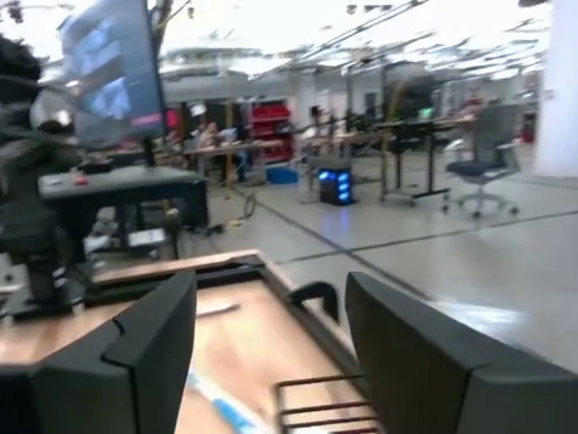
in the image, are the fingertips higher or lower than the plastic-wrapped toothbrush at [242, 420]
higher
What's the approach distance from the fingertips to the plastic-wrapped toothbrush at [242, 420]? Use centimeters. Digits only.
18.4
